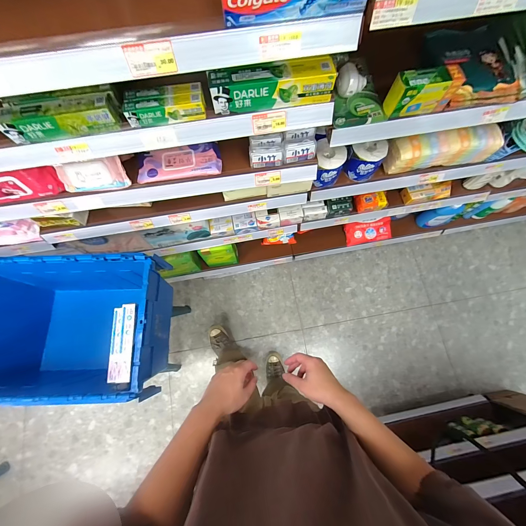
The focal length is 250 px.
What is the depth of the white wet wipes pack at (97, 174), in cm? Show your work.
Edges: (61, 181), (125, 171)
True size ≈ 16.7 cm
Size in pixels = √((125 - 61)² + (181 - 171)²) = 65 px
Depth = focal length × true size / size in pixels = 250 × 16.7 / 65 = 64.2 cm
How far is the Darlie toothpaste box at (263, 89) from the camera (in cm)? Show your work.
Edges: (210, 94), (337, 77)
True size ≈ 24.8 cm
Size in pixels = √((337 - 210)² + (94 - 77)²) = 128 px
Depth = focal length × true size / size in pixels = 250 × 24.8 / 128 = 48.4 cm
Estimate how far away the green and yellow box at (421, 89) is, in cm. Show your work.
Edges: (385, 97), (450, 87)
True size ≈ 14.7 cm
Size in pixels = √((450 - 385)² + (97 - 87)²) = 66 px
Depth = focal length × true size / size in pixels = 250 × 14.7 / 66 = 55.7 cm
